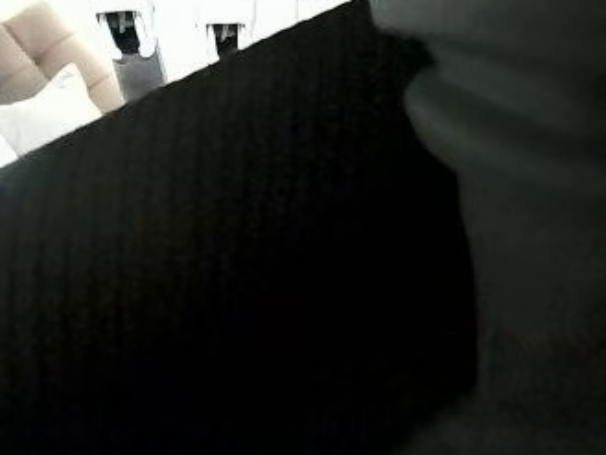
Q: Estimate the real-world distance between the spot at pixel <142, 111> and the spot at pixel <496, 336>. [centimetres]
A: 5.3 centimetres
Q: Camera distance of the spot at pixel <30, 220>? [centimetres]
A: 7.4 centimetres
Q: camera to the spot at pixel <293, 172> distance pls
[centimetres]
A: 7.0 centimetres
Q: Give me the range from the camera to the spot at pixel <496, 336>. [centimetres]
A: 6.9 centimetres
